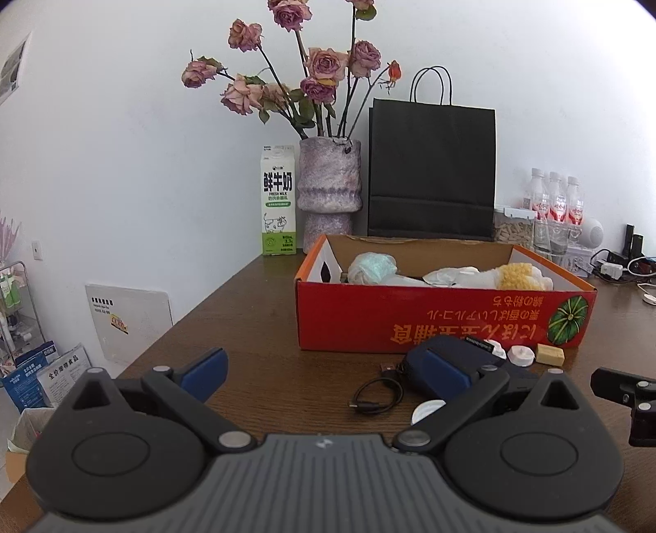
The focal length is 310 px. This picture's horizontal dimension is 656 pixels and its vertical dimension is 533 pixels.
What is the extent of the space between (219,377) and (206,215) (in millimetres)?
688

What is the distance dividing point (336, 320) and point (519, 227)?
0.485 m

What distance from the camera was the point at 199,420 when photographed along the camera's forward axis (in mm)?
63

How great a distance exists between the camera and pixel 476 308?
246 mm

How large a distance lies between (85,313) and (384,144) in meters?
1.167

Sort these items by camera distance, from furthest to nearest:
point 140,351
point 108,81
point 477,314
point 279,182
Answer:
point 140,351 > point 108,81 > point 279,182 > point 477,314

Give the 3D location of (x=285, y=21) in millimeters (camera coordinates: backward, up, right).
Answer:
(-355, 397, -63)

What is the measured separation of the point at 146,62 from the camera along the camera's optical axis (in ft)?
2.008

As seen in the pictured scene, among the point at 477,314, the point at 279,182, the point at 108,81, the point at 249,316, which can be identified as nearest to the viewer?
the point at 477,314

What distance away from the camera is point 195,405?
0.070 m

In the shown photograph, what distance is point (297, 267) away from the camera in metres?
0.547

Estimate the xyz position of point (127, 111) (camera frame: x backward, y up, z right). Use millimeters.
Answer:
(-665, 478, -582)

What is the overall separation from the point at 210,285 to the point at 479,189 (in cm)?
68.5

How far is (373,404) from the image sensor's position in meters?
0.200

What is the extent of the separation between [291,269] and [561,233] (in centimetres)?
54.1

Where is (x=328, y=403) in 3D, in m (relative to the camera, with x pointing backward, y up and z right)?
(-0.211, -0.095, 0.002)

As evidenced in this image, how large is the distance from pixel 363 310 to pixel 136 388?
20.2 cm

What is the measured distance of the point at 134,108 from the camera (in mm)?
660

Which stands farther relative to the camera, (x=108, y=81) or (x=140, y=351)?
(x=140, y=351)

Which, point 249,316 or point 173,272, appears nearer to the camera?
point 249,316

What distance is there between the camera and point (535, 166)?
0.577m

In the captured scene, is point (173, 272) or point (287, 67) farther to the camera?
point (173, 272)

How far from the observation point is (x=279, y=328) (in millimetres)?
324
